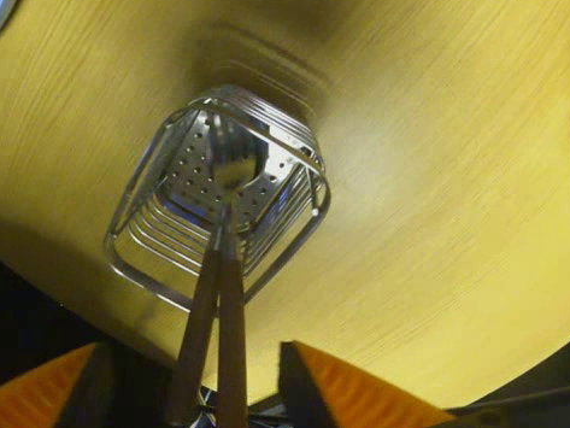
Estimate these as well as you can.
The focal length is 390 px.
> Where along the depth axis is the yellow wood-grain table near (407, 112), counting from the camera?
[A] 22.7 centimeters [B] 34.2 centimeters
[A]
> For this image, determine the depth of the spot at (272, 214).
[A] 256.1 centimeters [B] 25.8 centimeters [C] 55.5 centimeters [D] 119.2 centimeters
[B]
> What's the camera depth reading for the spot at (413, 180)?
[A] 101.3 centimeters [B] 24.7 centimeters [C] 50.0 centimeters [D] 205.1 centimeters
[B]
